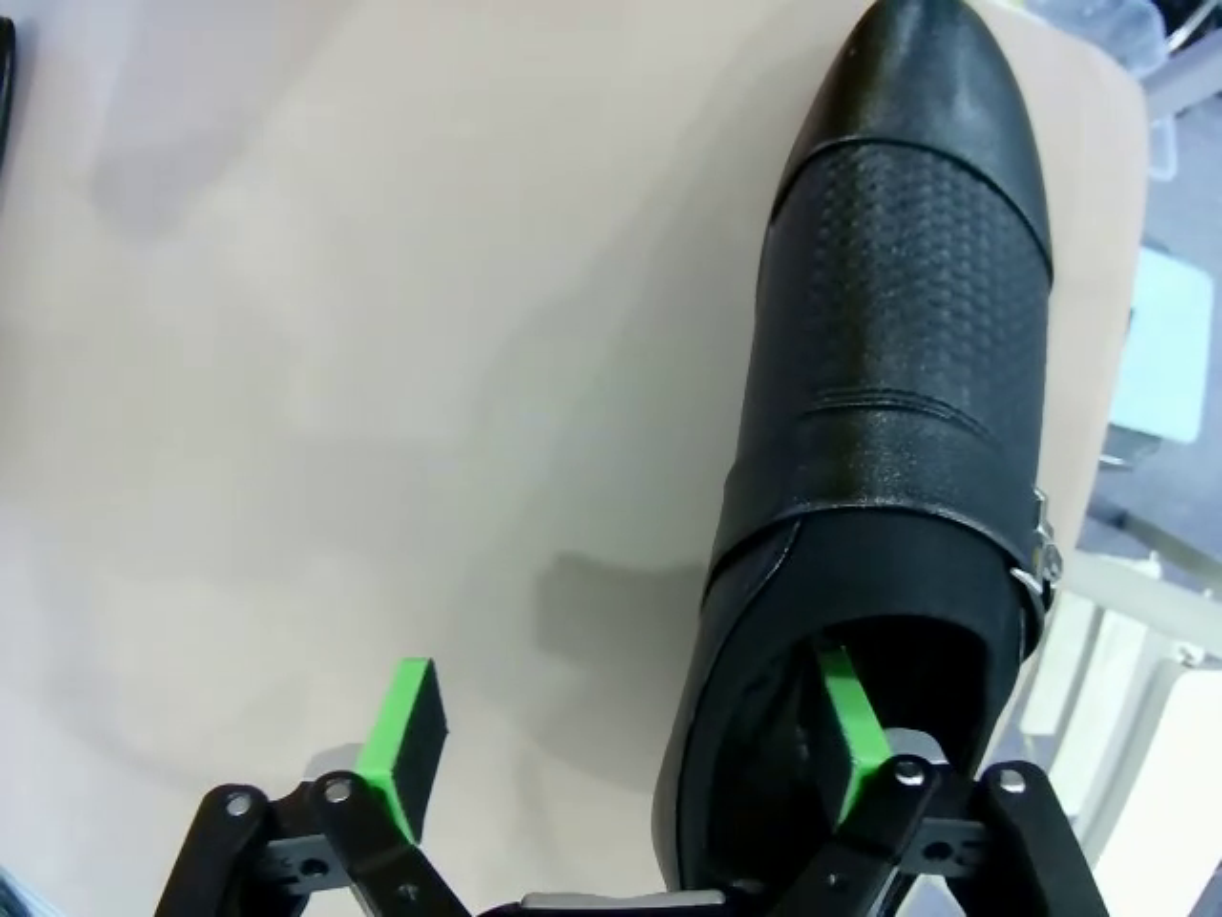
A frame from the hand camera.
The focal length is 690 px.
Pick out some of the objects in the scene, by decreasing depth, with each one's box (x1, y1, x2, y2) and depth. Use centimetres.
- black leather shoe: [655, 0, 1052, 890], 11.2 cm
- black object: [157, 757, 1106, 917], 8.0 cm

